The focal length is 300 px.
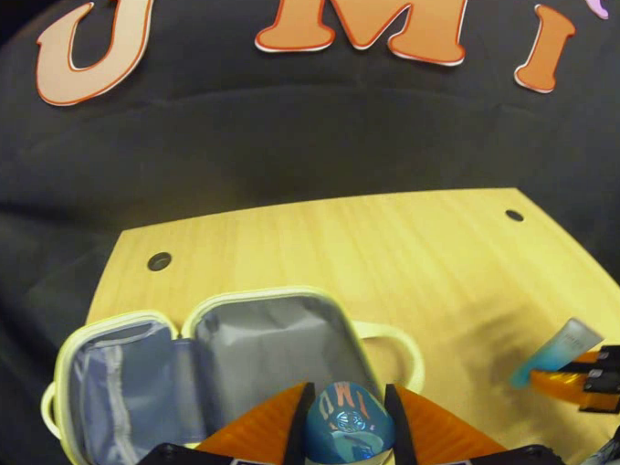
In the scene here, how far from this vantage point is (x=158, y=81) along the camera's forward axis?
39.7 centimetres

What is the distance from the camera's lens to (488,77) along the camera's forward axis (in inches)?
17.89

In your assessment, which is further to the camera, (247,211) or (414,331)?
(247,211)

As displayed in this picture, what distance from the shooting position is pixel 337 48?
40.6 centimetres

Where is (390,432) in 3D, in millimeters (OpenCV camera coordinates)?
(29, 90, 88)

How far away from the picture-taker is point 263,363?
1.217 feet

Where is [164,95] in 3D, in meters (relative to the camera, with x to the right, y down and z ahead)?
(-0.264, -0.279, 0.420)

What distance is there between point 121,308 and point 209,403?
307 mm

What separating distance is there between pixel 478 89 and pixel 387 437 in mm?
678

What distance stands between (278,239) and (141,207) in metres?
0.347

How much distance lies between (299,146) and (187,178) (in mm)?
244

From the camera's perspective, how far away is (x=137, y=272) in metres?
0.548

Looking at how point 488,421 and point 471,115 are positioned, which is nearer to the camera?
point 488,421

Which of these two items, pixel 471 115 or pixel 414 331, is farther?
pixel 471 115

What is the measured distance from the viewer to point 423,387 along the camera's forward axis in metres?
0.323

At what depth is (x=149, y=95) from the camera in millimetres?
412

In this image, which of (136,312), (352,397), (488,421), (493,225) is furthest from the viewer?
(493,225)

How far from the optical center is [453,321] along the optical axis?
1.358 ft

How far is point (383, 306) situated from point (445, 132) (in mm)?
451

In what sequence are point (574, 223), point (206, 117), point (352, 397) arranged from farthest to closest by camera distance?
point (574, 223)
point (206, 117)
point (352, 397)

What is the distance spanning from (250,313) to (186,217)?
0.387 m

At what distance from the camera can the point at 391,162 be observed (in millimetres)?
624

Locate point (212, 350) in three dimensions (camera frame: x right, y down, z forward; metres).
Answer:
(-0.146, 0.186, 0.373)
